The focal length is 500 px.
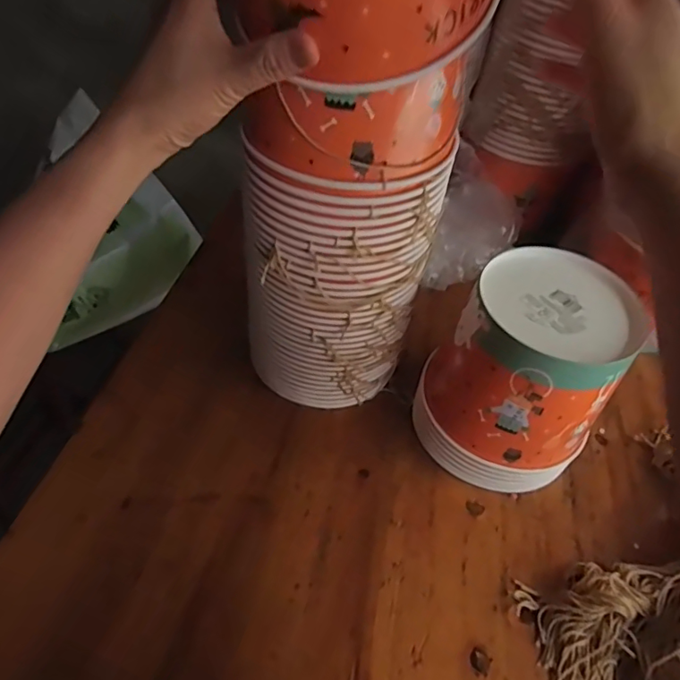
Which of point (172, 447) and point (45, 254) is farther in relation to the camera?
point (172, 447)

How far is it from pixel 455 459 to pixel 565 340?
15.3 centimetres

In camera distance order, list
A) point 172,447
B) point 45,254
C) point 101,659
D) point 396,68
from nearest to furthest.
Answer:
1. point 45,254
2. point 396,68
3. point 101,659
4. point 172,447

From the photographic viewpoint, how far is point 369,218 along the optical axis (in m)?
0.35

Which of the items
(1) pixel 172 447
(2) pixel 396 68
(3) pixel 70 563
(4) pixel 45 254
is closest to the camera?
(4) pixel 45 254

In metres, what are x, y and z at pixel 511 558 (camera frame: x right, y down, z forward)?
(0.150, 0.192, 0.440)

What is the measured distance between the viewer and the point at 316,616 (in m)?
0.39

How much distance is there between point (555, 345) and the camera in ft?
1.28

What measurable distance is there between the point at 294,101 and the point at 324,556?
348 mm

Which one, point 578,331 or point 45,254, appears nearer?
point 45,254

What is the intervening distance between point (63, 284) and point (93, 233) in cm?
3.3

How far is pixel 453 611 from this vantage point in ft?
1.33

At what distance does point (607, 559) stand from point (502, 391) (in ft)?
0.63

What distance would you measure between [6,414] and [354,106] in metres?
0.26

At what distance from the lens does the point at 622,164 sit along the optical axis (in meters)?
0.24

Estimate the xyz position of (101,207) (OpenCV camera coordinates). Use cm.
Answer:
(-13.2, -7.3, 27.8)

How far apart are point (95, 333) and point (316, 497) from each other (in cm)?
54.6

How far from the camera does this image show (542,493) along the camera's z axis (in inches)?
19.17

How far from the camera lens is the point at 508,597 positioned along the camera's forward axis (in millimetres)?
416

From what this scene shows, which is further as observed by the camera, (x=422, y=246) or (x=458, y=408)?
(x=458, y=408)

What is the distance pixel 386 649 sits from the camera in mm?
383

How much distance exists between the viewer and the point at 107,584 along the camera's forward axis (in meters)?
0.40

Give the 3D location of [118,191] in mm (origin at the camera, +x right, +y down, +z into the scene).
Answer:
(-125, -84, 284)
